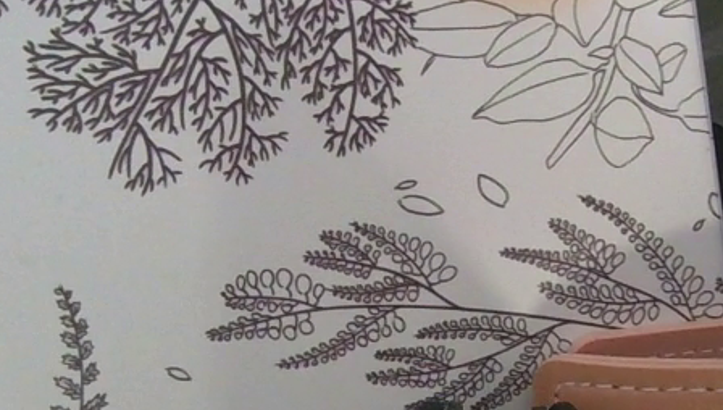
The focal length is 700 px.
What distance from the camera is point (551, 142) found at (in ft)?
0.31

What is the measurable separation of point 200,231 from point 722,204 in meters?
0.07

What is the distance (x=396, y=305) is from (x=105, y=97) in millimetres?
46

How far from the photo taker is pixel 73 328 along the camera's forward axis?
9.9 cm

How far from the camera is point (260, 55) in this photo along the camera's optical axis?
9.4 cm

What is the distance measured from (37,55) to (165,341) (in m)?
0.04

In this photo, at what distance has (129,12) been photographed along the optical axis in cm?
9.4

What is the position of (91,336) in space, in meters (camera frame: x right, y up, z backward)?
(-0.035, -0.017, -0.099)

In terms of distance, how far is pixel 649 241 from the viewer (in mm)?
97

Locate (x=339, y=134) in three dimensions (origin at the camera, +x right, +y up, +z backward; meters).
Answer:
(-0.003, 0.009, -0.095)

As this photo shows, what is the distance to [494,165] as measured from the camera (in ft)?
0.32

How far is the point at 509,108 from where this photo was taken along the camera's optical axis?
0.311 feet

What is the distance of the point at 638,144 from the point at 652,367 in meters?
0.03

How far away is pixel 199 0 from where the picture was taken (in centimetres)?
9.3

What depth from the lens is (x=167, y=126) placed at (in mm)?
95

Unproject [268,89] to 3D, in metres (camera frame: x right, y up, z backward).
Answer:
(-0.012, 0.015, -0.095)

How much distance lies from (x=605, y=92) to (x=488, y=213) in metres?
0.02

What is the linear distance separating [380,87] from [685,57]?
4.4 cm
